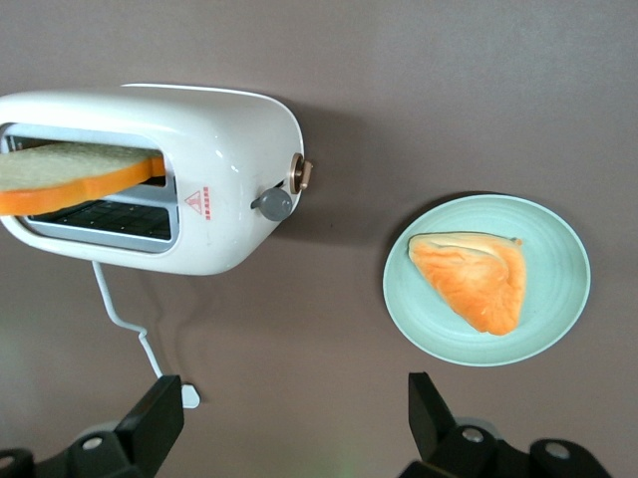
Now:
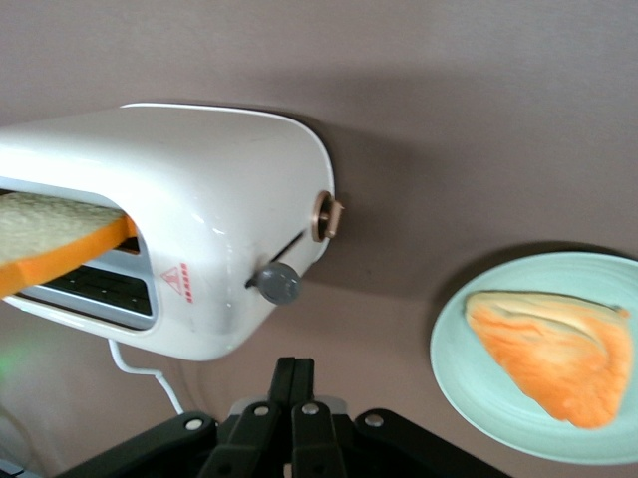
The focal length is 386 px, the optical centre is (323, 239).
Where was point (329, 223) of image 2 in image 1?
[302, 178]
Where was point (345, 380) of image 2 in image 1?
[312, 326]
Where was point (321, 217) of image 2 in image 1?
[296, 174]
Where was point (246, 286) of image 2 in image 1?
[252, 207]
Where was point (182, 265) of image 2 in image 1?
[205, 188]
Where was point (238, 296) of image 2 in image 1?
[247, 213]
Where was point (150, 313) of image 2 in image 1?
[169, 237]
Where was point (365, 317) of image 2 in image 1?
[329, 266]
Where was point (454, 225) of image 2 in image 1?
[397, 182]
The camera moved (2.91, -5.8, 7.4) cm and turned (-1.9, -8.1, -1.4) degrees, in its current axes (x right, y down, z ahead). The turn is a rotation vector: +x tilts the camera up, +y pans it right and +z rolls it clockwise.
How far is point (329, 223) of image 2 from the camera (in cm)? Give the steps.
In image 1: (302, 178)
Lens distortion: small
Corrected for the turn = (302, 178) rotated by (1.9, 8.1, 1.4) degrees = (358, 165)
Parallax in y = 165 - 223 = -58 px
Pixels from centre = 165 - 239 = -74 px
Depth = (focal length · move down - pixels from centre · move ahead) / parallax = (386 · (-5.8) - (-74) · 7.4) / (-58) = (-2238.8 - (-547.6)) / (-58) = -1691.2 / (-58) = 29.2 cm
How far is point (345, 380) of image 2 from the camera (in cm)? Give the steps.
In image 1: (312, 326)
Lens distortion: small
Corrected for the turn = (312, 326) rotated by (1.9, 8.1, 1.4) degrees = (365, 313)
Parallax in y = 313 - 380 = -67 px
Pixels from centre = 313 - 239 = 74 px
Depth = (focal length · move down - pixels from centre · move ahead) / parallax = (386 · (-5.8) - 74 · 7.4) / (-67) = (-2238.8 - 547.6) / (-67) = -2786.4 / (-67) = 41.6 cm
